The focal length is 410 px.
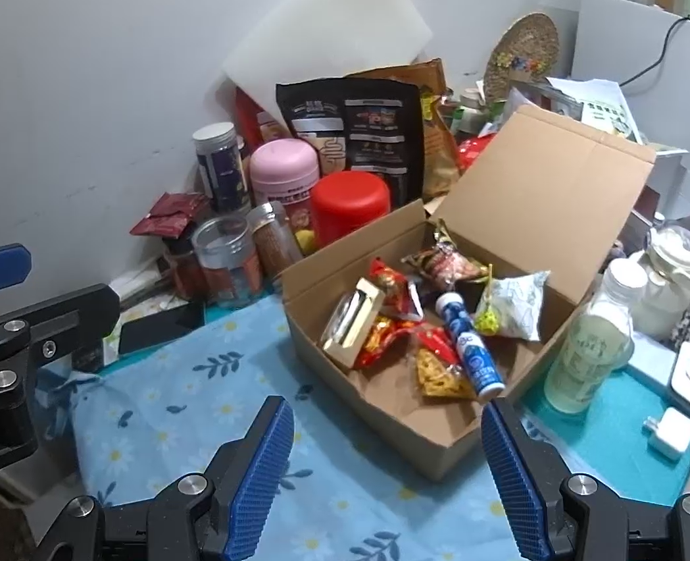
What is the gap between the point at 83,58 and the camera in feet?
1.398

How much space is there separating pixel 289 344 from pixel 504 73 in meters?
0.622

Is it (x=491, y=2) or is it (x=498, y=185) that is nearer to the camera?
(x=498, y=185)

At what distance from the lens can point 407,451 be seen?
357 mm

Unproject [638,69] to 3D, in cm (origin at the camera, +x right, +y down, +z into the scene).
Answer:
(70.2, -53.8, 70.1)

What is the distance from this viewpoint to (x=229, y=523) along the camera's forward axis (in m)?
0.068

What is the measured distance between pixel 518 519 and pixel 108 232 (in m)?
0.681

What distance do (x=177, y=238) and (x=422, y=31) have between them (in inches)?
22.42

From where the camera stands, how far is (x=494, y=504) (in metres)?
0.324

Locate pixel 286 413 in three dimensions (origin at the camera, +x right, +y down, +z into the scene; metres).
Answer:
(-0.018, 0.039, 0.114)

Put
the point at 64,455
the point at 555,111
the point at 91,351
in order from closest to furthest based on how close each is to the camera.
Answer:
the point at 64,455 < the point at 91,351 < the point at 555,111

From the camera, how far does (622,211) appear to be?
398 millimetres

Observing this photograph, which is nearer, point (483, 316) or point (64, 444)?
point (483, 316)

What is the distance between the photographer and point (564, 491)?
0.067 m

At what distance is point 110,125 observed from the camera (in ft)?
1.655

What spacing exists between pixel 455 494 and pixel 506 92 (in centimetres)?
71.4

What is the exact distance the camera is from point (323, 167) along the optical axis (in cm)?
60.2

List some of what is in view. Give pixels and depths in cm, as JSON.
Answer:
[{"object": "blue tube", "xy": [469, 345], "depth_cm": 39.2}, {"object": "gold-edged box", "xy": [349, 325], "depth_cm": 44.0}, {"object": "pale bottle", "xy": [590, 351], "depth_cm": 32.6}, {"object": "yellow chip packet", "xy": [439, 374], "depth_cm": 41.3}, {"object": "white-green packet", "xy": [512, 301], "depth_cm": 40.4}, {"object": "open cardboard box", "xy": [389, 427], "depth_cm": 35.1}]
